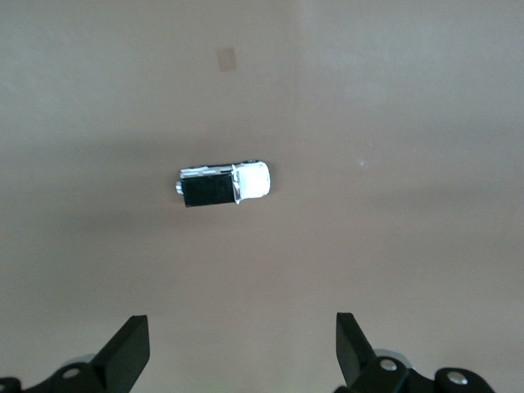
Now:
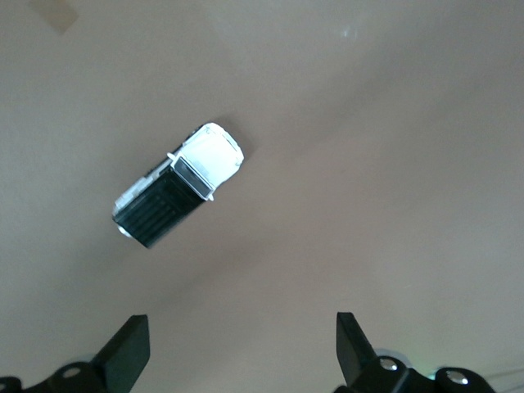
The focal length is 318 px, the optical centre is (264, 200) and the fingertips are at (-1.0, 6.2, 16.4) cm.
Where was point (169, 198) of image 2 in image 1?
[217, 188]
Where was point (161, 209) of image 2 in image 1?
[209, 191]
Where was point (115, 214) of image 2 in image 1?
[182, 177]
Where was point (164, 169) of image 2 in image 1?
[224, 171]
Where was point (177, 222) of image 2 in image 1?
[212, 203]
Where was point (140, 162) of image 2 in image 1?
[210, 157]
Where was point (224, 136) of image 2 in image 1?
[267, 175]
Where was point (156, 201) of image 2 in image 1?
[210, 185]
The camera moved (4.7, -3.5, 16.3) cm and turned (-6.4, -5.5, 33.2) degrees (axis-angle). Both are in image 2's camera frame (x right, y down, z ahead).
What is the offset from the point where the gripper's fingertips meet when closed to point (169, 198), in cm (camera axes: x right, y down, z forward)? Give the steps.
Match in image 1: (217, 188)
Lens distortion: small
With the camera's turn undone = (217, 188) rotated by (6.4, 5.5, -33.2) degrees = (237, 174)
Shift in x = 237 − 169 = 68 px
Pixels from centre = 237 − 264 = -27 px
Depth = (focal length × move right − pixels from centre × move ahead) ÷ shift = (318 × 4.7 − (-27) × 16.3) ÷ 68 = (1494.6 − (-440.1)) ÷ 68 = 1934.7 ÷ 68 = 28.5 cm
Right of the camera = (x − centre x) × depth ÷ focal length = (169 − 264) × 28.5 ÷ 318 = -8.5 cm
Down from the camera = (y − centre y) × depth ÷ focal length = (198 − 200) × 28.5 ÷ 318 = -0.2 cm
From the fingertips = (right, down, depth) − fingertips = (-8.5, -0.2, 28.5) − (-1.0, 6.2, 16.4) = (-7.5, -6.4, 12.1) cm
If I closed now, would that point be between the fingertips? no
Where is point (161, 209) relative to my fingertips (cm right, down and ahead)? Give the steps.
Match in image 1: (209, 191)
Lens distortion: small
With the camera's turn undone = (209, 191) rotated by (6.4, 5.5, -33.2) degrees = (232, 180)
Shift in x = 232 − 161 = 71 px
Pixels from centre = 232 − 264 = -32 px
Depth = (focal length × move right − pixels from centre × move ahead) ÷ shift = (318 × 4.7 − (-32) × 16.3) ÷ 71 = (1494.6 − (-521.6)) ÷ 71 = 2016.2 ÷ 71 = 28.4 cm
Right of the camera = (x − centre x) × depth ÷ focal length = (161 − 264) × 28.4 ÷ 318 = -9.2 cm
Down from the camera = (y − centre y) × depth ÷ focal length = (209 − 200) × 28.4 ÷ 318 = 0.8 cm
From the fingertips = (right, down, depth) − fingertips = (-9.2, 0.8, 28.4) − (-1.0, 6.2, 16.4) = (-8.2, -5.4, 12.0) cm
If I closed now, would that point be between the fingertips? no
